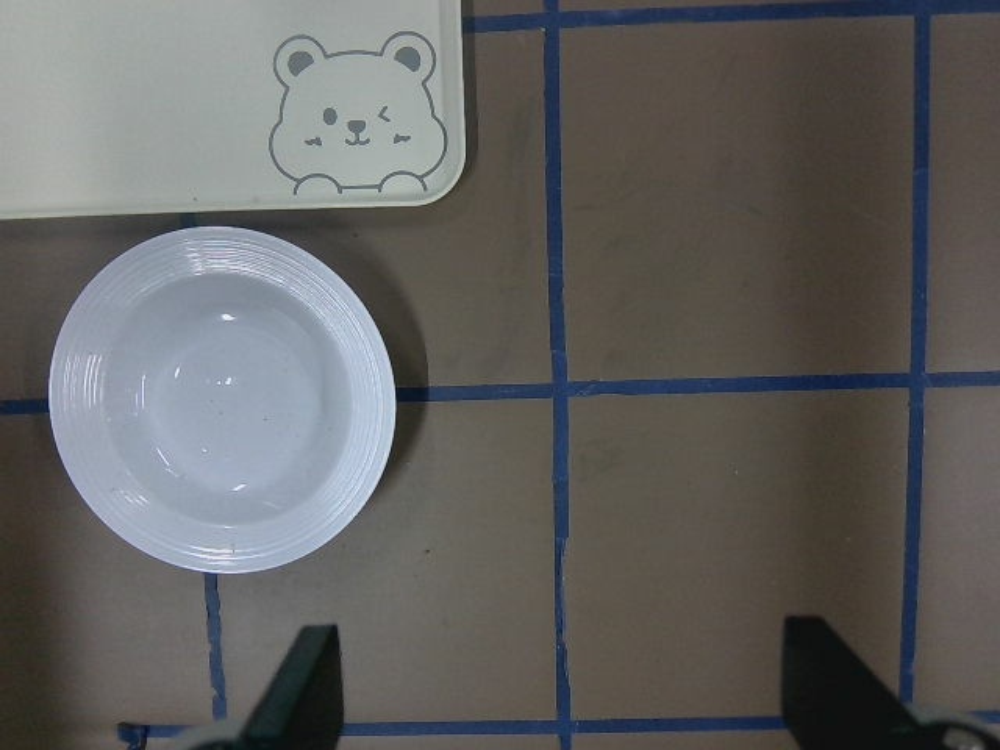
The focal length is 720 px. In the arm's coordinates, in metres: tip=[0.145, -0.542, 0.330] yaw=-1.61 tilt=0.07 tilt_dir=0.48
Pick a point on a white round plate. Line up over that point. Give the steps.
White round plate: at (219, 419)
Where the gripper would land: (539, 442)
Gap right in the image ~ -0.216 m
Gap up in the image ~ 0.020 m
Image right, in the arm's axes = (cos(yaw), sin(yaw)) = (cos(-1.61), sin(-1.61)) = (-0.039, -0.999)
Image up, in the arm's axes = (-sin(yaw), cos(yaw)) = (0.999, -0.039)
Move = gap right * image right + gap up * image up = -0.216 * (-0.039, -0.999) + 0.020 * (0.999, -0.039) = (0.028, 0.215) m
Target = tip + move = (0.145, -0.542) + (0.028, 0.215) = (0.173, -0.327) m
Length of the move = sqrt(0.028**2 + 0.215**2) = 0.217 m
Already lined up (within 0.02 m)? 0.217 >= 0.02, so no
